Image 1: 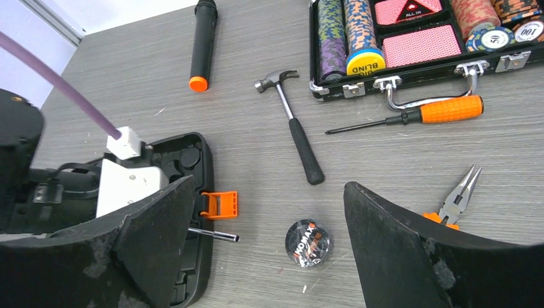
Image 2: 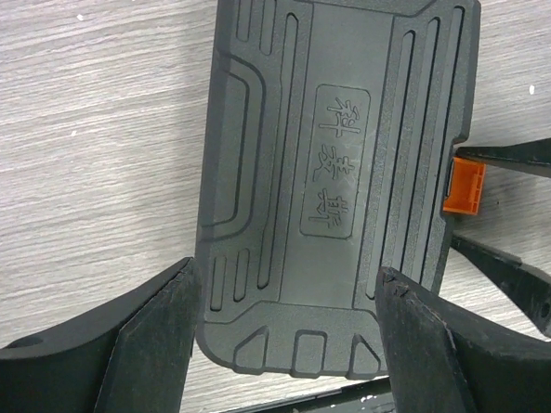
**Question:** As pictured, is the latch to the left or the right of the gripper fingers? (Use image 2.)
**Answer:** Right.

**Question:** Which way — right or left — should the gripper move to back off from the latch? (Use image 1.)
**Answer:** Left.

